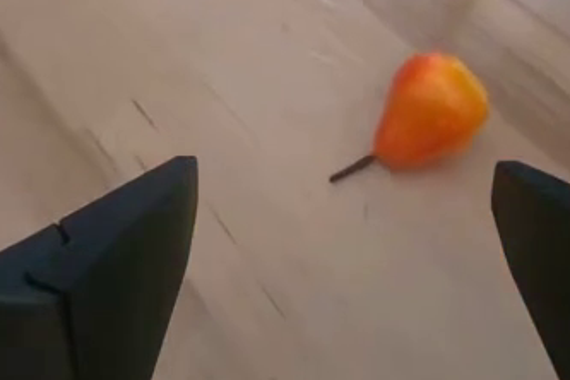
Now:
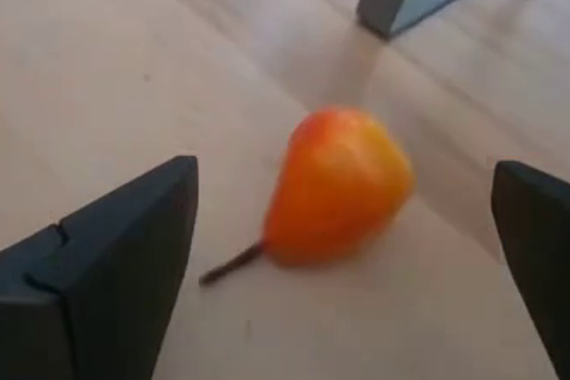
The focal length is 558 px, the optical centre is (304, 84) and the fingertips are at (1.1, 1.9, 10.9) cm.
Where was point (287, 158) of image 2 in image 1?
[391, 91]
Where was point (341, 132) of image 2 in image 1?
[432, 72]
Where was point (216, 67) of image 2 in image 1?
[338, 16]
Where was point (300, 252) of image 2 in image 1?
[401, 161]
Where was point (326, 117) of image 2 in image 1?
[421, 60]
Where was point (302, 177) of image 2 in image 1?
[401, 106]
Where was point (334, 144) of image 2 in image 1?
[426, 82]
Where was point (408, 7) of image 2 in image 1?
out of view
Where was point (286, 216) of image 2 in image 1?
[389, 136]
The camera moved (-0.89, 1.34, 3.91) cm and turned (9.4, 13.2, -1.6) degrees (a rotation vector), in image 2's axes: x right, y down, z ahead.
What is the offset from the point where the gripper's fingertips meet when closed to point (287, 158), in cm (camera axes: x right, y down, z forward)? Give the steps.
Same point in image 1: (391, 91)
Lens distortion: small
Corrected for the turn = (391, 91) rotated by (-9.4, -13.2, 1.6) degrees = (260, 184)
Parallax in x = 260 - 287 = -27 px
Pixels from centre = 260 - 304 = -44 px
Depth = (focal length · move right - pixels from centre · move ahead) / parallax = (558 · (-0.89) - (-44) · 3.91) / (-27) = (-496.62 - (-172.04)) / (-27) = -324.58 / (-27) = 12.0 cm
Right of the camera = (x - centre x) · depth / focal length = (287 - 304) · 12.0 / 558 = -0.4 cm
Down from the camera = (y - centre y) · depth / focal length = (158 - 84) · 12.0 / 558 = 1.6 cm
Offset = (right, down, depth) - fingertips = (-0.4, 1.6, 12.0) - (1.1, 1.9, 10.9) = (-1.5, -0.3, 1.1) cm
Between the fingers? maybe
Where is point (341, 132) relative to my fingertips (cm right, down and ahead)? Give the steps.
Same point in image 1: (432, 72)
Lens distortion: small
Corrected for the turn = (432, 72) rotated by (-9.4, -13.2, 1.6) degrees = (301, 165)
Parallax in x = 301 - 341 = -40 px
Pixels from centre = 301 - 304 = -3 px
Depth = (focal length · move right - pixels from centre · move ahead) / parallax = (558 · (-0.89) - (-3) · 3.91) / (-40) = (-496.62 - (-11.73)) / (-40) = -484.89 / (-40) = 12.1 cm
Right of the camera = (x - centre x) · depth / focal length = (341 - 304) · 12.1 / 558 = 0.8 cm
Down from the camera = (y - centre y) · depth / focal length = (132 - 84) · 12.1 / 558 = 1.0 cm
Offset = (right, down, depth) - fingertips = (0.8, 1.0, 12.1) - (1.1, 1.9, 10.9) = (-0.3, -0.9, 1.2) cm
Between the fingers? maybe
